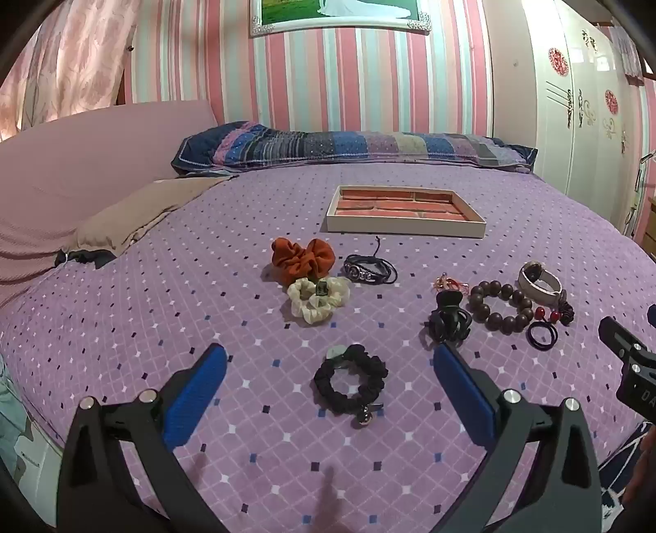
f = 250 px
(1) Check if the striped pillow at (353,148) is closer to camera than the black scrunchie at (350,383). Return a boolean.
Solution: false
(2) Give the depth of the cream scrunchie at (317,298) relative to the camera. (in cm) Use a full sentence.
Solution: The scene depth at the cream scrunchie at (317,298) is 30.0 cm.
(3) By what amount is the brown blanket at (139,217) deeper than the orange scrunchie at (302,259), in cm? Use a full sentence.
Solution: Behind the orange scrunchie at (302,259), at a greater camera distance, sits the brown blanket at (139,217), by 31.6 cm.
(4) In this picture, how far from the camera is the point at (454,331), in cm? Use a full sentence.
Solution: In this image, the depth of the point at (454,331) is roughly 23.5 cm.
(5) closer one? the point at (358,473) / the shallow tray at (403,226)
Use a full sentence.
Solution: Weighing the point at (358,473) against the shallow tray at (403,226) for camera distance, the nearer is the point at (358,473).
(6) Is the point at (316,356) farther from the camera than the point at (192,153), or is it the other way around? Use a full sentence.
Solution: Depth comparison of the point at (316,356) and the point at (192,153): the farther is the point at (192,153).
